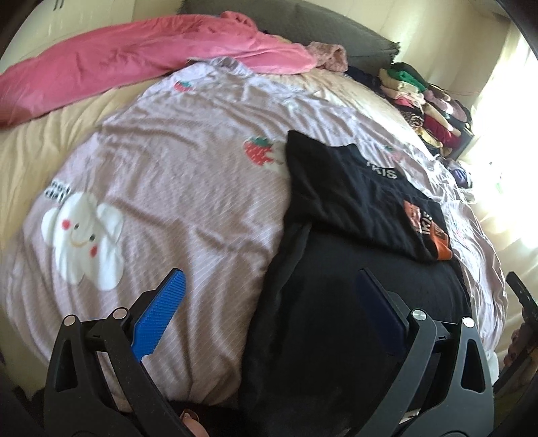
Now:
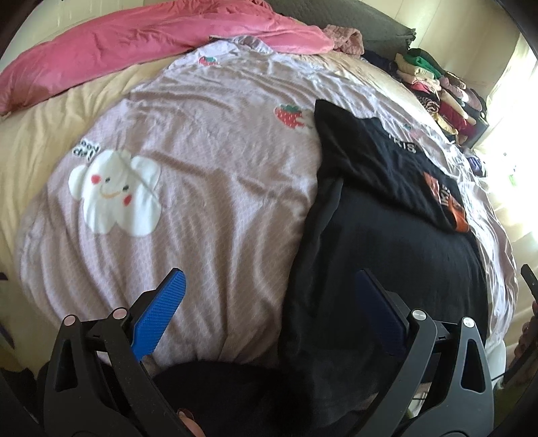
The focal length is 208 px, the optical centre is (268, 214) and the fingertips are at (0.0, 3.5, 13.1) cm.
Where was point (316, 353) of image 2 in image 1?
[276, 402]
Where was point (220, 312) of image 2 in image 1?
[184, 362]
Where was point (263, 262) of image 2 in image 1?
[221, 319]
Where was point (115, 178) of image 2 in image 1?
[83, 225]
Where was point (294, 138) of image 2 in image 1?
[261, 178]
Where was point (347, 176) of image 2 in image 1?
[316, 221]
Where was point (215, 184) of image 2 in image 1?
[174, 237]
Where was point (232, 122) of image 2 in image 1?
[197, 162]
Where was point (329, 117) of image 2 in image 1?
[300, 152]
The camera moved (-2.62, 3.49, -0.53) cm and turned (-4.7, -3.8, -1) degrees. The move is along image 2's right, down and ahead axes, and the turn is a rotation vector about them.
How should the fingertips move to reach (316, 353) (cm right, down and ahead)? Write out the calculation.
Match in image 1: (276, 402)
Lens distortion: too large to triangulate
Estimated depth ≈ 14.2 cm
Right of the camera ≈ 4.0 cm
Down from the camera ≈ 11.7 cm
From the fingertips = (right, down, depth) − fingertips = (4.0, 11.7, 14.2) − (0.0, 3.5, 13.1) = (4.0, 8.2, 1.1) cm
Between the fingers? no
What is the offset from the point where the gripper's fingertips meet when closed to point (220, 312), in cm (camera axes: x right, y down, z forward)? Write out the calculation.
Match in image 1: (184, 362)
Lens distortion: too large to triangulate
Estimated depth ≈ 15.3 cm
Right of the camera ≈ -3.9 cm
Down from the camera ≈ 8.0 cm
From the fingertips = (right, down, depth) − fingertips = (-3.9, 8.0, 15.3) − (0.0, 3.5, 13.1) = (-3.9, 4.5, 2.2) cm
Between the fingers? no
